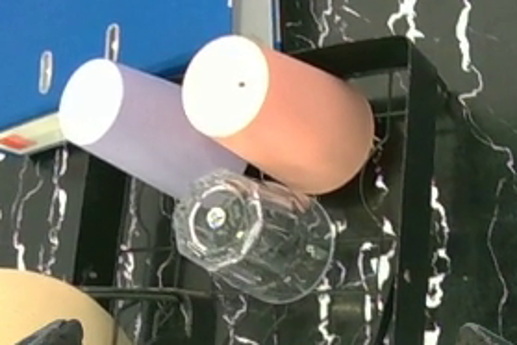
Prompt: Width of the salmon-pink cup at pixel (282, 117) please.
A) 73 mm B) 134 mm
Response: A) 73 mm

Prompt: Tell me the distance from the camera to the lilac cup at pixel (132, 123).
A) 1247 mm B) 297 mm C) 773 mm D) 479 mm
Response: D) 479 mm

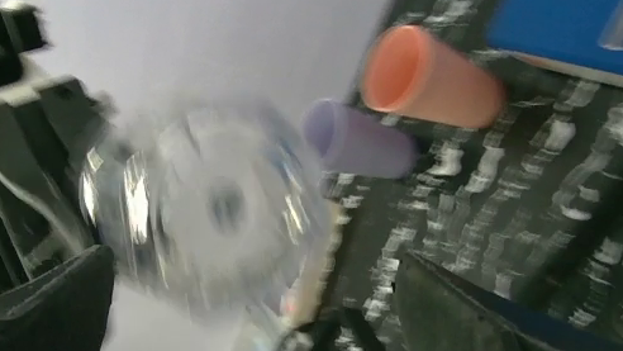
Prompt: Tell me the distance from the camera to the salmon-pink cup at pixel (434, 75).
A) 463 mm B) 887 mm
Response: A) 463 mm

